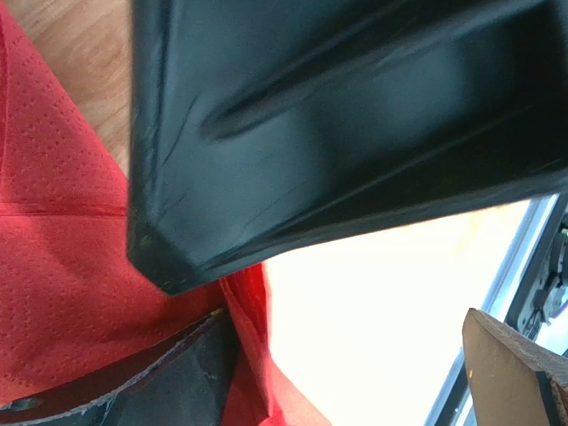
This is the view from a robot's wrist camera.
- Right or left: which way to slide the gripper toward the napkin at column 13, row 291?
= left
